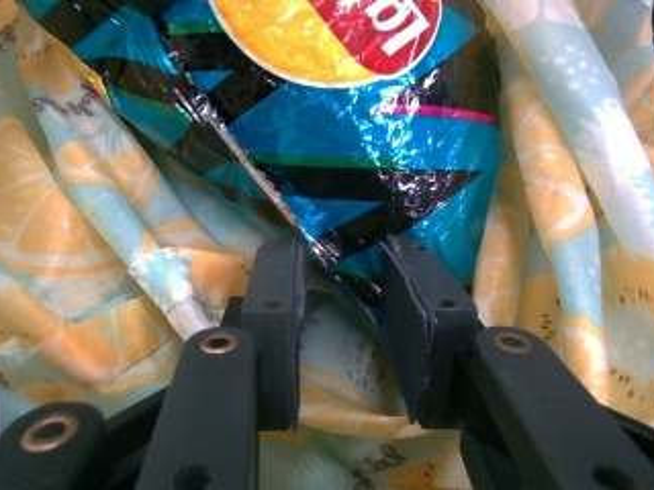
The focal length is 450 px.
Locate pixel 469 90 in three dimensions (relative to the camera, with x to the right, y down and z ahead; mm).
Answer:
(40, -44, 127)

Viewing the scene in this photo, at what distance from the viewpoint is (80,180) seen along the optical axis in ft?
0.385

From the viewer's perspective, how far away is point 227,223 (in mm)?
117

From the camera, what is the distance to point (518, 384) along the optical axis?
0.063 meters

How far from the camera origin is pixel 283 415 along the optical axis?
0.076 metres

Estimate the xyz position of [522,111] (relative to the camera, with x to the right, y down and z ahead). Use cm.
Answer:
(5.6, -3.9, 13.2)

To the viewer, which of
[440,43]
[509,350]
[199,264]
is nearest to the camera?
[509,350]

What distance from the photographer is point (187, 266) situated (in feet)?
0.316

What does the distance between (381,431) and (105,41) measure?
12.1 centimetres

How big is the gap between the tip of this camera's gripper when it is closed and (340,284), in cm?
1.1

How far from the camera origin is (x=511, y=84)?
0.134 meters

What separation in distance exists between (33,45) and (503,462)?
15.4cm

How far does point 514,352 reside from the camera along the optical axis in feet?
0.228

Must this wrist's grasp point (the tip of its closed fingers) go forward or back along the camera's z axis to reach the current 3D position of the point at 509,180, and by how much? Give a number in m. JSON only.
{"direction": "forward", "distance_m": 0.021}

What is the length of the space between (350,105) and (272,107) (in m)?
0.020

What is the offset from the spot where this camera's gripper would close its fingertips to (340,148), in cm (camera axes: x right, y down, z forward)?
(0.1, -3.3, 0.3)

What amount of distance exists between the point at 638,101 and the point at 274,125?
0.135m

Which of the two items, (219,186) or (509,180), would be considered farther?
(509,180)

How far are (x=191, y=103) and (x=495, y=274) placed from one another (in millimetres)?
90

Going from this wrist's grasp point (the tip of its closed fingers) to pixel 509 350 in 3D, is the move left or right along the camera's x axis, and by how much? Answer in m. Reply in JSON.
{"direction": "right", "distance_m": 0.026}

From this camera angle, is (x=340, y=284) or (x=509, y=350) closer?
(x=509, y=350)

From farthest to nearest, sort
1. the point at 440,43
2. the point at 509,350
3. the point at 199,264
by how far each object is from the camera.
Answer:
1. the point at 440,43
2. the point at 199,264
3. the point at 509,350

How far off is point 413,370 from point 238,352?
1.32 inches

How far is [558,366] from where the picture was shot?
0.067m

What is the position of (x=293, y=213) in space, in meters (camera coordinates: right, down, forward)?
(-0.008, -0.007, 0.100)

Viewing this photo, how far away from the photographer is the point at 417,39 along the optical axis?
0.389ft
